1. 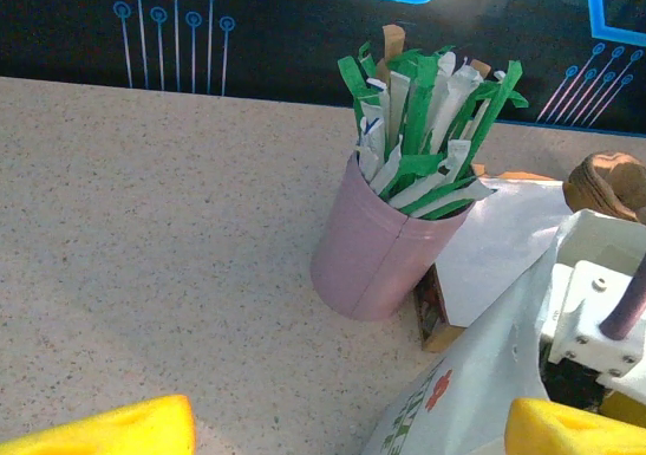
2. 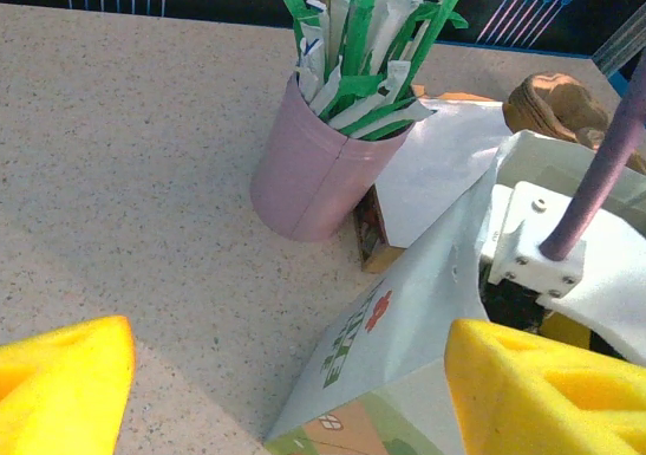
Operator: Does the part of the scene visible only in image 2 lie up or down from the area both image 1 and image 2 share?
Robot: Down
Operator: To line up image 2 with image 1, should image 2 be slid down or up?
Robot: Down
